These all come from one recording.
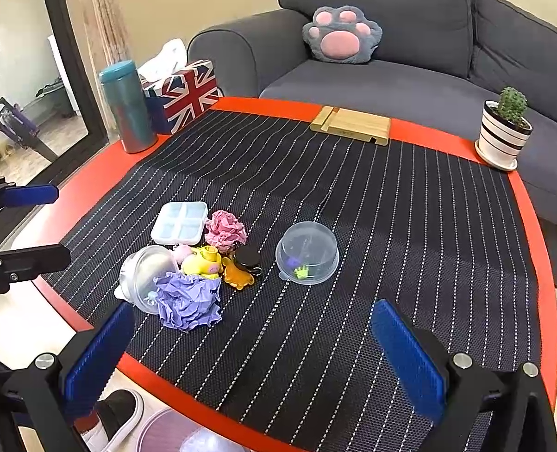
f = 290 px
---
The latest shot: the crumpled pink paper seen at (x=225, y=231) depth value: 271 mm.
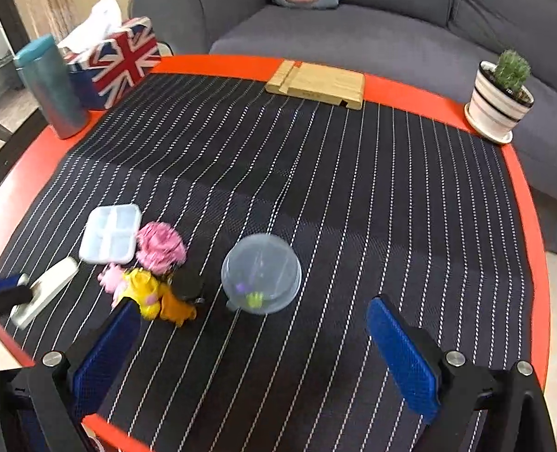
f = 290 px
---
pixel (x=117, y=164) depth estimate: 279 mm.
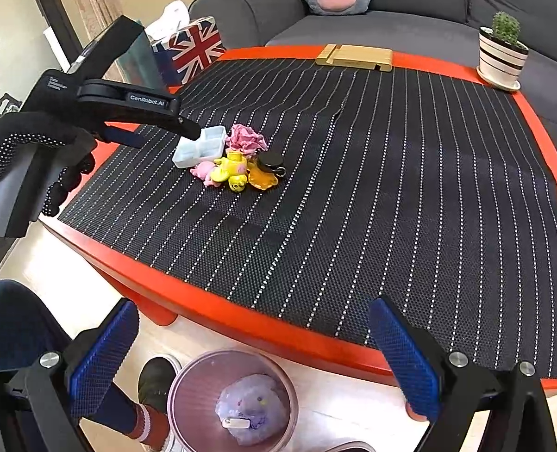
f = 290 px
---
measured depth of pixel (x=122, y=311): 90 mm.
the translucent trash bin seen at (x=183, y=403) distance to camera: 407 mm.
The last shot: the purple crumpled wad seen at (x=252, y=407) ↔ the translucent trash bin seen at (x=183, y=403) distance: 165 mm.
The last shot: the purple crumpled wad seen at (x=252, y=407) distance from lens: 507 mm.
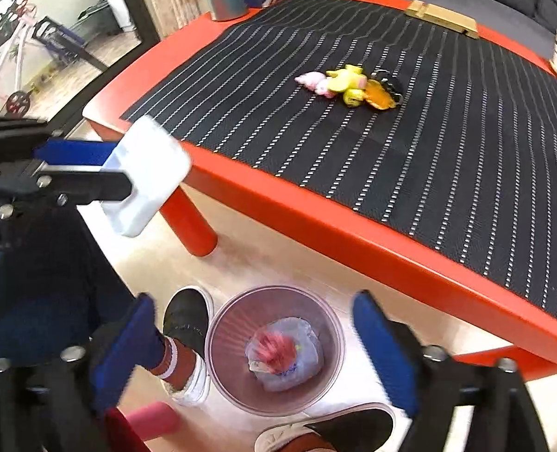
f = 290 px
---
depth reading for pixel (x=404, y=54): 259 mm.
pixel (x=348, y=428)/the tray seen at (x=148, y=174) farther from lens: Pixel (x=348, y=428).
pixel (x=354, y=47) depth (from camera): 279 mm.
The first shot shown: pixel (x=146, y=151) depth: 443 mm.
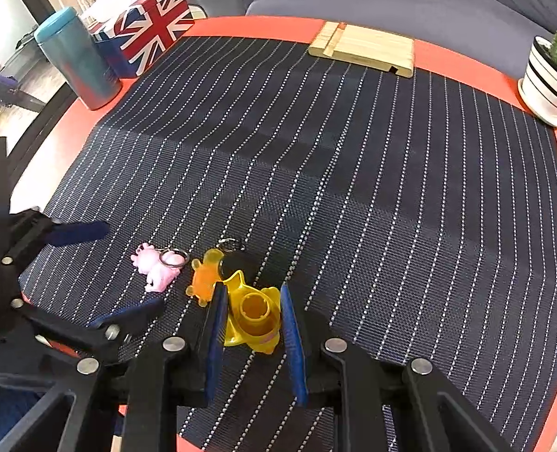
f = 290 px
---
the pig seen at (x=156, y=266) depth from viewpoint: 201 mm.
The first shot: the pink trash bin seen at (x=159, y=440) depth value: 391 mm.
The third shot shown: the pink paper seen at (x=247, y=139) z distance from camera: 271 mm.
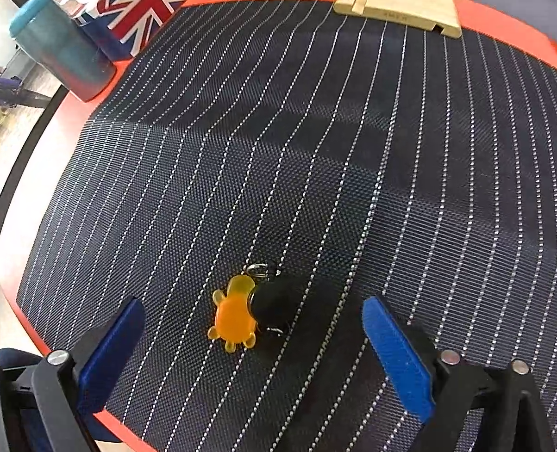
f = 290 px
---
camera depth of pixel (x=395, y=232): 153 mm.
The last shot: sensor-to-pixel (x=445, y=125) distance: 167 mm.
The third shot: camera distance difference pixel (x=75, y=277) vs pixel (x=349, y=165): 574 mm.
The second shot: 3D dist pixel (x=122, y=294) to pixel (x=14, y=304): 90 mm.
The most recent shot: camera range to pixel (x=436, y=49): 188 mm.
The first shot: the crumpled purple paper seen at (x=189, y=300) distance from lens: 212 mm.
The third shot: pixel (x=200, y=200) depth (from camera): 269 mm.
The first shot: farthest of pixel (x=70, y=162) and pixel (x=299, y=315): Pixel (x=70, y=162).
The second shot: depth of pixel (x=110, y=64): 322 mm.
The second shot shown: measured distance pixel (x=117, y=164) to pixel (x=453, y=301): 366 mm.
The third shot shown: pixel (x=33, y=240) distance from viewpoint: 1014 mm.
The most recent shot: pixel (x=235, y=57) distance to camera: 230 mm.
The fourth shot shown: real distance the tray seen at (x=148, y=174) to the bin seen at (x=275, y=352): 500 mm.
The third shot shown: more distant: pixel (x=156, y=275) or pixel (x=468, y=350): Pixel (x=156, y=275).
